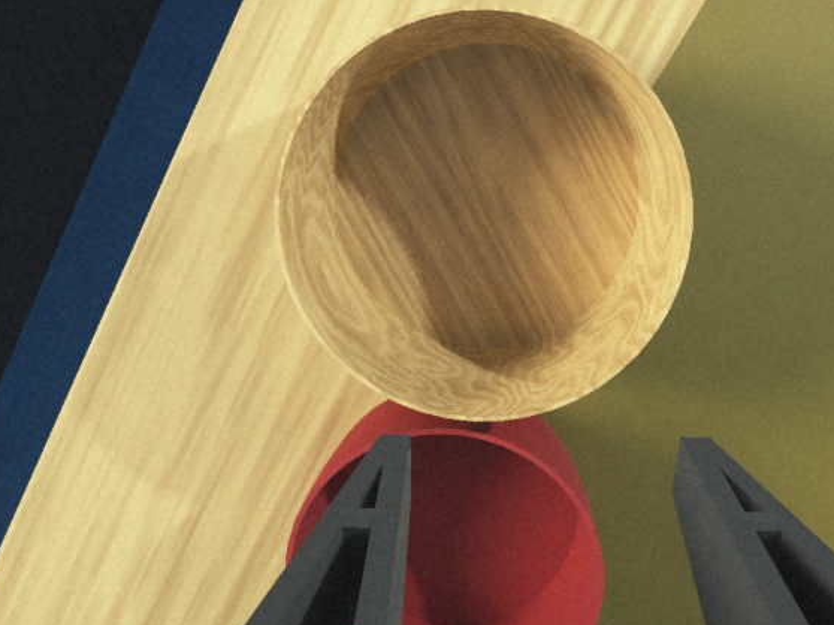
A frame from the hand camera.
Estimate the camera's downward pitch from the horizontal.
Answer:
~75°
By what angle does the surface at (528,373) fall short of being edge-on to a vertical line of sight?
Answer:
~3°
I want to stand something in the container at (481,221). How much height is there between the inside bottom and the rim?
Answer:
~2.7 inches
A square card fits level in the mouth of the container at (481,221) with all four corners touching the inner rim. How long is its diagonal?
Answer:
~5.0 inches
